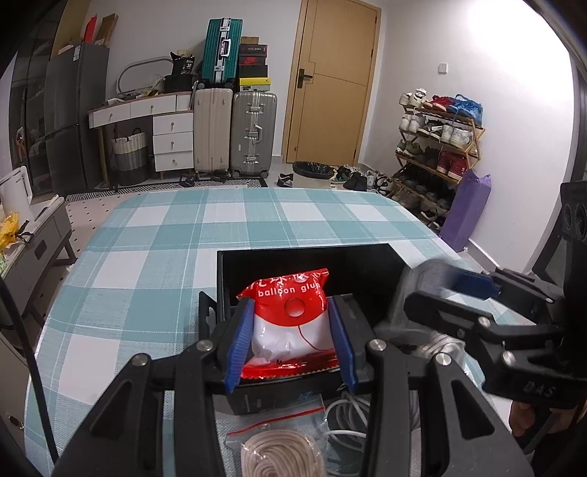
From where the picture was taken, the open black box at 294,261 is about 20.6 cm away.
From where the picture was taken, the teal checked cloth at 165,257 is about 27.3 cm away.
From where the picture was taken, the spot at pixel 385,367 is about 6.4 cm away.
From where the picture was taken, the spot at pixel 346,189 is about 190.9 cm away.
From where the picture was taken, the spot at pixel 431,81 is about 126.1 cm away.
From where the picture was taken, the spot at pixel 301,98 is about 195.6 cm away.
